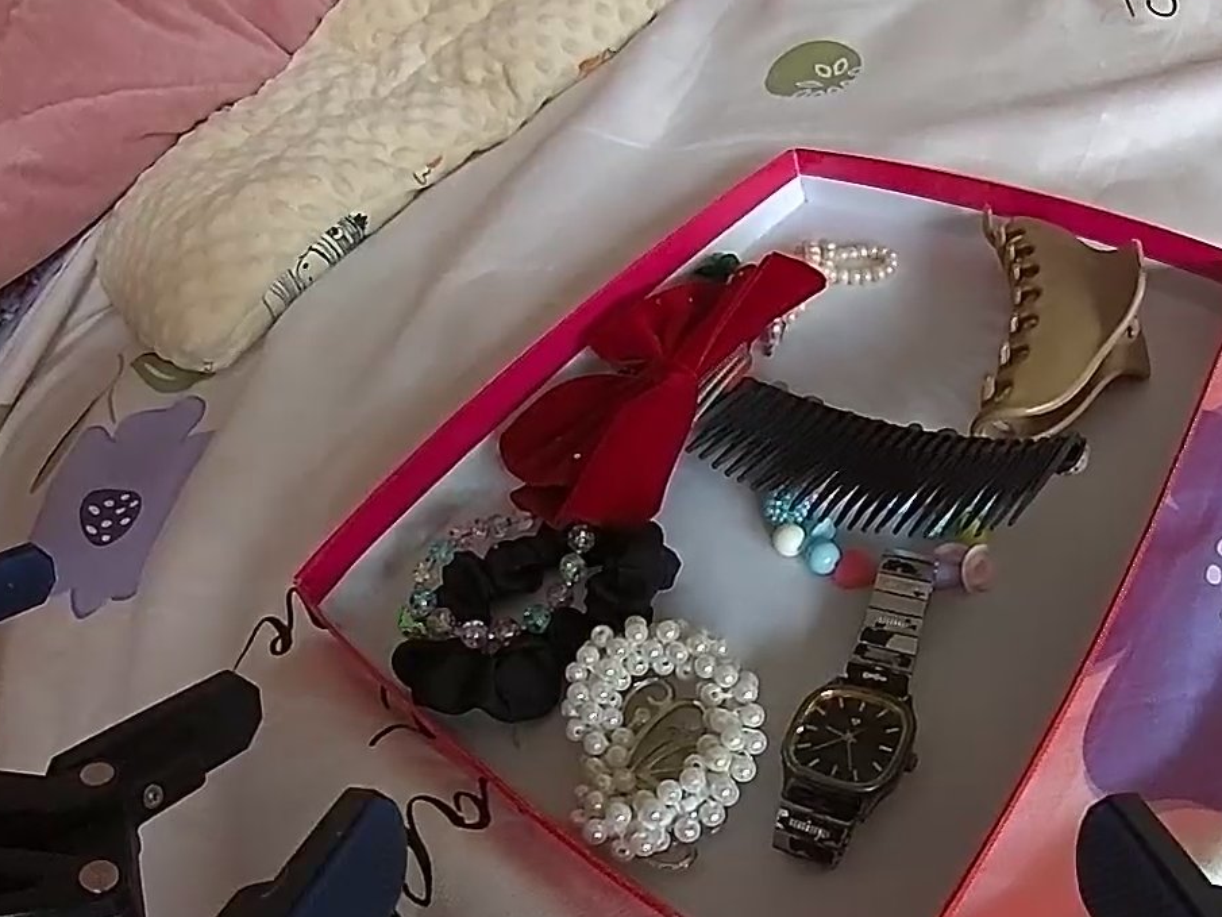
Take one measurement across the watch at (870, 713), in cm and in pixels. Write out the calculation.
Physical size ≈ 2.6 cm
Edge pixels: (822, 686), (914, 738)
Size in the image = √((914 - 822)² + (738 - 686)²) = 106 px
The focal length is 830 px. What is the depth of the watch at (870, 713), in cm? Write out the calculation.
Depth = focal length × physical size / size in the image = 830 × 2.6 / 106 = 20.4 cm
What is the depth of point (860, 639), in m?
0.213
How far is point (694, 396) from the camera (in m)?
0.252
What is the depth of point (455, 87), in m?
0.453
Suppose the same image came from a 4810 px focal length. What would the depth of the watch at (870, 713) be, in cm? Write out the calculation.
Depth = focal length × physical size / size in the image = 4810 × 2.6 / 106 = 118.0 cm
